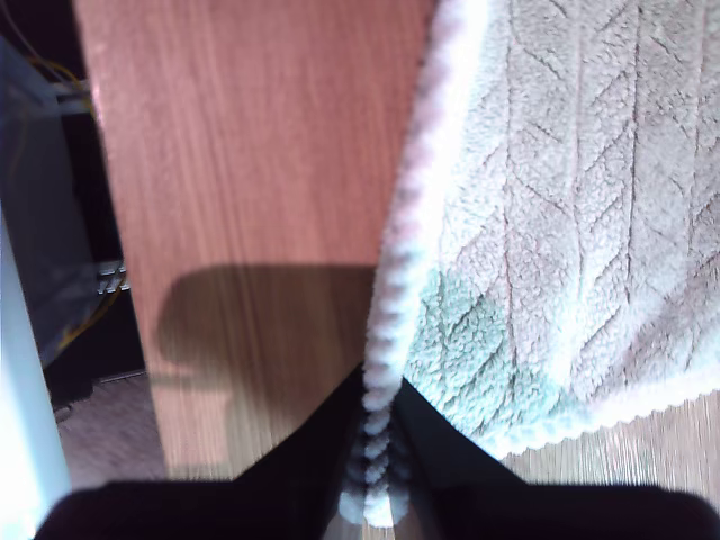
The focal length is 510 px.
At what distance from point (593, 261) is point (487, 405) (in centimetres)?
5.2

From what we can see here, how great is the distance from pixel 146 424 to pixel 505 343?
819mm

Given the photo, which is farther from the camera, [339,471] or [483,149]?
[483,149]

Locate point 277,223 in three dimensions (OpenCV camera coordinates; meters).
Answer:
(-0.024, -0.013, 0.135)

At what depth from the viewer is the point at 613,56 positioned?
144 millimetres

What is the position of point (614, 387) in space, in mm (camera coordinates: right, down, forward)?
(76, 35, 158)

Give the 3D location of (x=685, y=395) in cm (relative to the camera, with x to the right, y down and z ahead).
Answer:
(10.4, 4.0, 16.7)

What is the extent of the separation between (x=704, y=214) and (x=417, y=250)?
9.3cm

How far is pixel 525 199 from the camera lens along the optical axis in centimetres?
14.4

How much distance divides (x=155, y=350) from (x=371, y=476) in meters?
0.064

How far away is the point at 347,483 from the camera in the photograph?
0.294 ft

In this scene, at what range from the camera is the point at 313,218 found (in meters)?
0.137

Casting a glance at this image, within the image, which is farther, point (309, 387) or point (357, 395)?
point (309, 387)

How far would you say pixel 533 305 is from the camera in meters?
0.147

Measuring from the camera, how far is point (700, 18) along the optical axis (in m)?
0.149

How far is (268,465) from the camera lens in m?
0.083

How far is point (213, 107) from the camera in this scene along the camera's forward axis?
0.128 metres

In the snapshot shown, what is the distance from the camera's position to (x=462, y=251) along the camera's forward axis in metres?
0.141

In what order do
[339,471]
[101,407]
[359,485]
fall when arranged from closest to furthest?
[339,471]
[359,485]
[101,407]

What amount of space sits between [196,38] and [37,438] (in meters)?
0.113

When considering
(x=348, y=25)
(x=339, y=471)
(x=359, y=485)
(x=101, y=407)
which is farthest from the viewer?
(x=101, y=407)

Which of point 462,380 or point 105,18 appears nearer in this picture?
point 105,18
